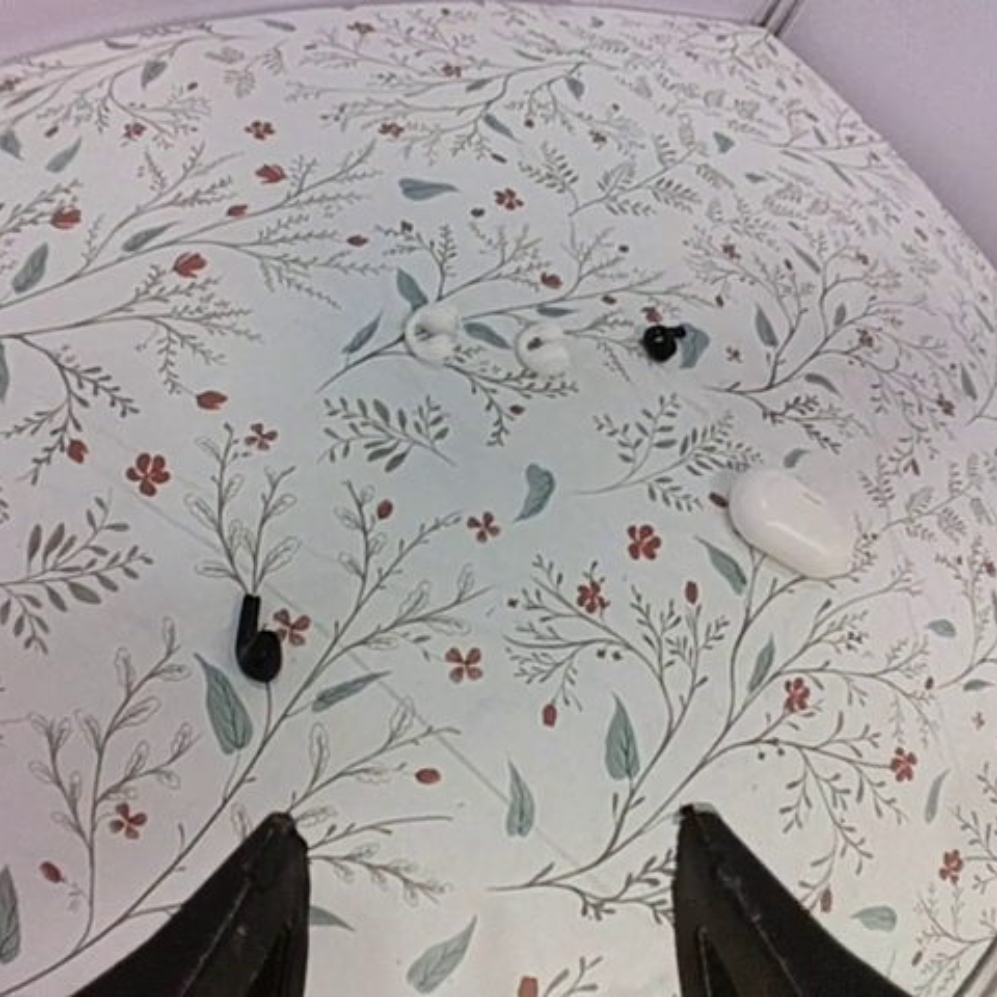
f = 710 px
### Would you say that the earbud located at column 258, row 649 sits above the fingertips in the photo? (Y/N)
Y.

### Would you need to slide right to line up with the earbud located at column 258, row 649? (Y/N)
N

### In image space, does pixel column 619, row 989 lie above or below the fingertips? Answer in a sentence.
Pixel column 619, row 989 appears below the fingertips in the shot.

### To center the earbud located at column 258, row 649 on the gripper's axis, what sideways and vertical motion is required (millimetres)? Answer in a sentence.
It's 75 mm to the left and 53 mm down.

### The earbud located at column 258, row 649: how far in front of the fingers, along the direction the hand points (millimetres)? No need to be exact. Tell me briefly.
Something like 111 mm.

